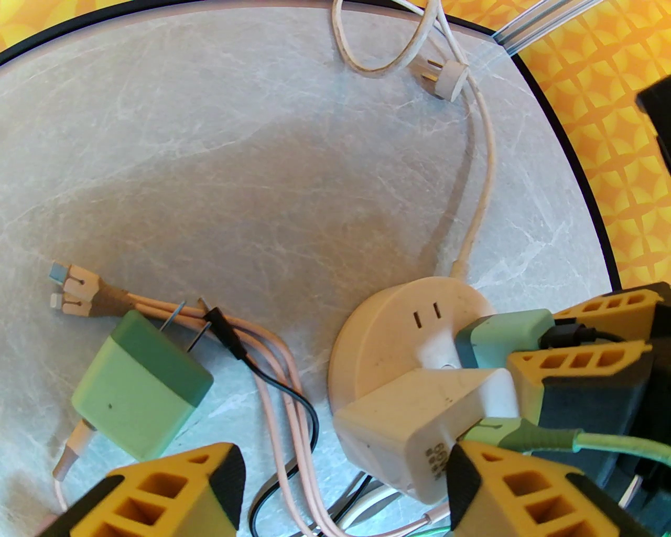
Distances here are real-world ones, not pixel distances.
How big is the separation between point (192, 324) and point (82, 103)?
13.4cm

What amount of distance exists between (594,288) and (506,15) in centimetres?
38.6

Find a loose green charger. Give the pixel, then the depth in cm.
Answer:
(137,388), 10.3 cm

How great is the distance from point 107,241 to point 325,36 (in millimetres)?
199

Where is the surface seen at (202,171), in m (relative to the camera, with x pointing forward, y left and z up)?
(0.153, 0.064, 0.052)

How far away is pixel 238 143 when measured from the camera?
0.16m

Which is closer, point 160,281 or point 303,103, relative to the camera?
point 160,281

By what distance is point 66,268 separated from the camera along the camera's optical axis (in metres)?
0.11

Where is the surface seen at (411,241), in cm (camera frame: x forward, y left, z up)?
(20.2, -4.4, 2.4)

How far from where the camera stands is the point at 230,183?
0.16 m

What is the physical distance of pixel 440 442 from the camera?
0.09m

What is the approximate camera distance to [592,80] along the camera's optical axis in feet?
1.06

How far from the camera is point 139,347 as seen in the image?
0.11 meters

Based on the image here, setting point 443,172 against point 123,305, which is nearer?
point 123,305

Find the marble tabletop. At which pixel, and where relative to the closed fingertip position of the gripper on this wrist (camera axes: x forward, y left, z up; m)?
[208, 157], offset (0.064, 0.057, 0.106)

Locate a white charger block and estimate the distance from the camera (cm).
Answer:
[414,415], 10.2 cm

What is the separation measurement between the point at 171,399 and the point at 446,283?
132 millimetres

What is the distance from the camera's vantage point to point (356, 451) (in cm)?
12.2

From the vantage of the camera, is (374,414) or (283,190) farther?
(283,190)

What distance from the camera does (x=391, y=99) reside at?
0.22 meters
